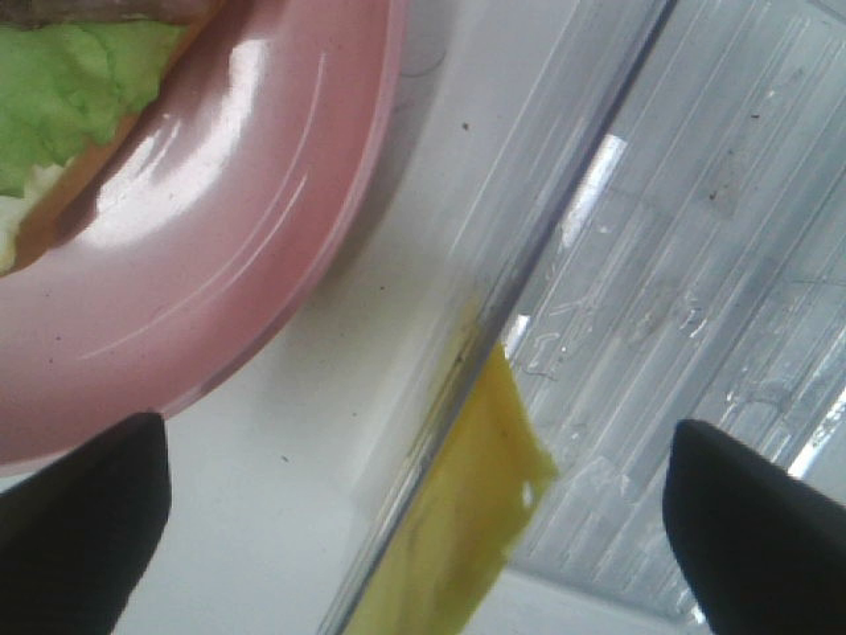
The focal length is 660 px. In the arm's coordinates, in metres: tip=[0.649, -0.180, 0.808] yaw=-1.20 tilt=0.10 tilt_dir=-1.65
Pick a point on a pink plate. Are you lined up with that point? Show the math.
Pink plate: at (218, 217)
Spot straight below the gripper: (424, 464)
Gap right in the picture ≈ -0.043 m
Gap up in the picture ≈ 0.031 m
Picture right, in the arm's axes = (cos(yaw), sin(yaw)) = (cos(-1.20), sin(-1.20)) = (0.362, -0.932)
Picture up, in the arm's axes = (-sin(yaw), cos(yaw)) = (0.932, 0.362)
Move = gap right · picture right + gap up · picture up = -0.043 · (0.362, -0.932) + 0.031 · (0.932, 0.362) = (0.013, 0.051) m
Goal = tip + move = (0.649, -0.180) + (0.013, 0.051) = (0.662, -0.129) m
Length of the move = √(0.013² + 0.051²) = 0.053 m
Lined up (within 0.02 m)? 0.053 ≥ 0.02, so no
